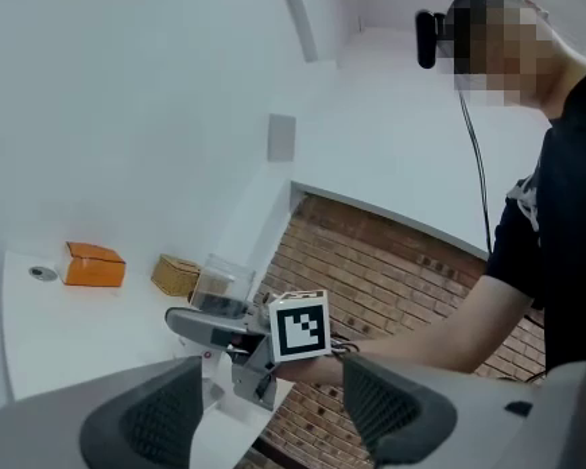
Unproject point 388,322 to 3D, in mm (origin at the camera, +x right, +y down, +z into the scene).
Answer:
(453, 398, 850)

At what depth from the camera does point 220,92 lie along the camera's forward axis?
63.8cm

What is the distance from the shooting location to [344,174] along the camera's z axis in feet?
3.163

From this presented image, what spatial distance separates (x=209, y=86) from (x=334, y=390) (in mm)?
1354

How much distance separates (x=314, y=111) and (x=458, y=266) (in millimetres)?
1091

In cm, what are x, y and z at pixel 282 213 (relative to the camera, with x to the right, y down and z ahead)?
(-5.6, -11.1, 107.5)

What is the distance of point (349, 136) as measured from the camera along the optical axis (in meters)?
1.016

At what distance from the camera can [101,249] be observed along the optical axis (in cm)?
39.3

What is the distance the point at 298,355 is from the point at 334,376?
0.072 m

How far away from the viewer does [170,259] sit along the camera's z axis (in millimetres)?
612

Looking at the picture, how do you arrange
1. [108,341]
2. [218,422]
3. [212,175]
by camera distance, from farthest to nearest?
[212,175], [108,341], [218,422]

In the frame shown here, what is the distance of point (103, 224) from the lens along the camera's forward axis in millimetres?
422

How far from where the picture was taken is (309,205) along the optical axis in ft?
3.748

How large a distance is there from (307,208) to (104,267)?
963 millimetres

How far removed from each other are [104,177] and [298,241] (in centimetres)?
88.3

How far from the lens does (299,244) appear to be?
108.5 centimetres

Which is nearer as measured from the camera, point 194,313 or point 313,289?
point 194,313

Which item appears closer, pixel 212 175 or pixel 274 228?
pixel 212 175

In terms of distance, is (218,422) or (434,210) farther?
(434,210)

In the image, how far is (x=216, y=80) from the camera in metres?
0.599

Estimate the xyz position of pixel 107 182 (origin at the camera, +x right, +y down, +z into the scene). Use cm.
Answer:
(-47.4, -15.2, 40.6)

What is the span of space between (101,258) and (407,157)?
1.216m

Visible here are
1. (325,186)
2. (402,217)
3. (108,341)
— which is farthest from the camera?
(325,186)
